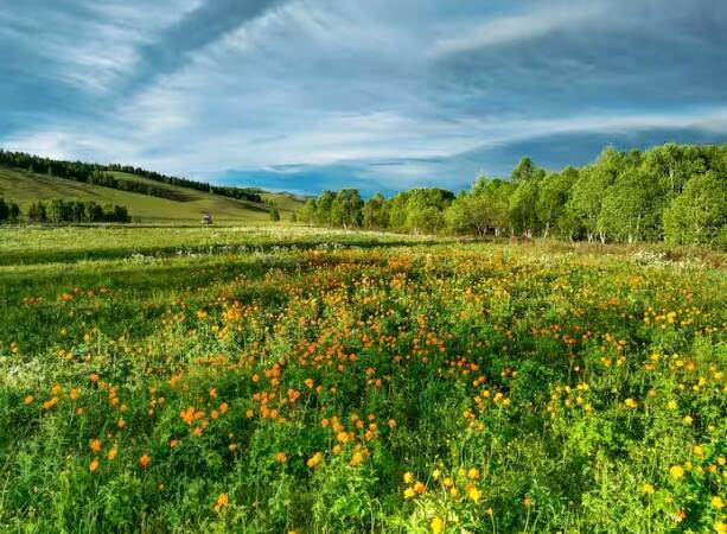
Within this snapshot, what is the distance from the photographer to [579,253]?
90.4 ft

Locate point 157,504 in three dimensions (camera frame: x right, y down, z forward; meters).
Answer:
(-2.17, 2.50, 4.94)

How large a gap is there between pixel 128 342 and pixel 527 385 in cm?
844

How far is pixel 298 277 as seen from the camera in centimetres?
1652

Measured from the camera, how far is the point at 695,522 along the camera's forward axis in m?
4.11

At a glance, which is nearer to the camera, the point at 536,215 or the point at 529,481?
the point at 529,481

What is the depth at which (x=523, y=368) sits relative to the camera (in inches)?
300

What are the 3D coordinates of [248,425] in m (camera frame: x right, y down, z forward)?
(-1.58, 2.17, 6.45)

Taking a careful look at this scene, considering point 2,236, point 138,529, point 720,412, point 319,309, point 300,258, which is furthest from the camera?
point 2,236

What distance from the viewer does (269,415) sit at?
6270 millimetres

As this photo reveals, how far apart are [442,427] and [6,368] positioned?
8.30m

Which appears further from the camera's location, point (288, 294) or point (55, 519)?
point (288, 294)

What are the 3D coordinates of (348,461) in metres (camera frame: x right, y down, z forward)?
(-0.16, 2.02, 4.89)

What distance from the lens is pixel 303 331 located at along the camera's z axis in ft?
34.8

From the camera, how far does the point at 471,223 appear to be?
78.6m

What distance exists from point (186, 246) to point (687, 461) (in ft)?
101

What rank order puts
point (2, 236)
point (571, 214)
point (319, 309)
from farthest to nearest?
point (571, 214) → point (2, 236) → point (319, 309)

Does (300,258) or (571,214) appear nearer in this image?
(300,258)

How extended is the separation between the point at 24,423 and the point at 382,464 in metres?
5.54

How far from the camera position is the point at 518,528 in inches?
171

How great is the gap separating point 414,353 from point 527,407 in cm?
226

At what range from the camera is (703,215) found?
40.1 meters

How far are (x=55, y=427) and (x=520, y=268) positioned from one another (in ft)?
56.0
